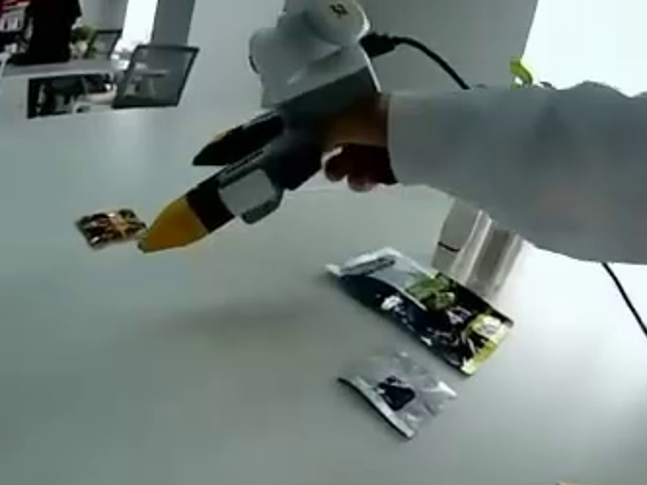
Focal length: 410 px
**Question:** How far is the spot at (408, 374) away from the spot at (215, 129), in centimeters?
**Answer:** 68 centimeters

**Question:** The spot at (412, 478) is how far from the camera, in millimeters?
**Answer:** 196 millimeters

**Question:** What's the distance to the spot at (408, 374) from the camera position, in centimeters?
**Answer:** 27 centimeters

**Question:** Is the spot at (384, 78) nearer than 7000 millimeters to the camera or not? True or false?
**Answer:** true

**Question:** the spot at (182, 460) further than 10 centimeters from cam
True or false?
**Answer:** true

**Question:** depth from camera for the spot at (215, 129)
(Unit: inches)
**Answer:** 32 inches

